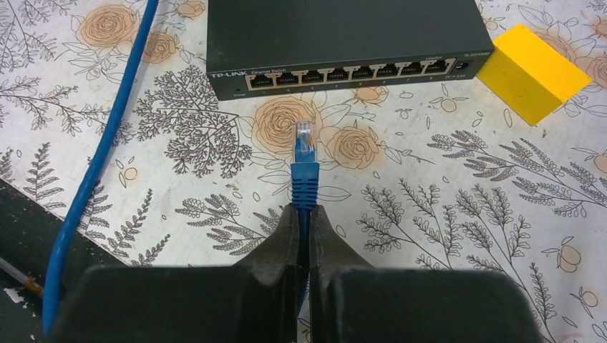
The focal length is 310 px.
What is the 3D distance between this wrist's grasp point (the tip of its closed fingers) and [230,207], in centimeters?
4.1

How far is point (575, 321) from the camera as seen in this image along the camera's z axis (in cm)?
14.1

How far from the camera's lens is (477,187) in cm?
16.6

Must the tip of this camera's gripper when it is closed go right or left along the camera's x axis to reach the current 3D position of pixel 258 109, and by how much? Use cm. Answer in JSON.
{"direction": "left", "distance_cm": 2.8}

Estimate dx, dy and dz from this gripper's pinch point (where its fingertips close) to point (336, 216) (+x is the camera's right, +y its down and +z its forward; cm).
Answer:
(1.6, 0.3, 1.1)

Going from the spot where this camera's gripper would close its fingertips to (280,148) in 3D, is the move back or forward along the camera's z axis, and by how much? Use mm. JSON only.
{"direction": "forward", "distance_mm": 25}

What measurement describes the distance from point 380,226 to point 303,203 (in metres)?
0.046

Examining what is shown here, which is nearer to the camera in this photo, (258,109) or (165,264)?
(165,264)

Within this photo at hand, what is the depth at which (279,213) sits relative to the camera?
161 mm

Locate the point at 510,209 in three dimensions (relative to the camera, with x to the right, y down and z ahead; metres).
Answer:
(0.107, 0.018, 0.161)

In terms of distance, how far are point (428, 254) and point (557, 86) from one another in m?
0.112

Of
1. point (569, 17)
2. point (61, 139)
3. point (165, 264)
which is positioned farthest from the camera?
point (569, 17)

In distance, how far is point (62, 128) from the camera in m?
0.181

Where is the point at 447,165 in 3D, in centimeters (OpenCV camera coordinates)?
(7.8, -0.5, 17.0)

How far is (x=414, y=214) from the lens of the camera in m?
0.160

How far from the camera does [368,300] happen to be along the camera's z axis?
1.24 inches

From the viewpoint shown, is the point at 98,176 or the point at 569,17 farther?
the point at 569,17

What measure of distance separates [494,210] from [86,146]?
0.228m

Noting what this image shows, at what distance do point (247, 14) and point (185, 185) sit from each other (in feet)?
0.342

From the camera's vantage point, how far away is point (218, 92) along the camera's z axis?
17.8cm

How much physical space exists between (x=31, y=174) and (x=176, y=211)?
8.7 centimetres

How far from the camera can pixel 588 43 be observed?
201 millimetres

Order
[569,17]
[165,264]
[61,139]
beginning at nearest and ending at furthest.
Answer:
[165,264] → [61,139] → [569,17]

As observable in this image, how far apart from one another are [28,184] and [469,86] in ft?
0.854

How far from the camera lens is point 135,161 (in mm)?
173

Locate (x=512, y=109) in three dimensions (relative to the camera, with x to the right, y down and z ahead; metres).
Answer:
(0.123, -0.039, 0.183)
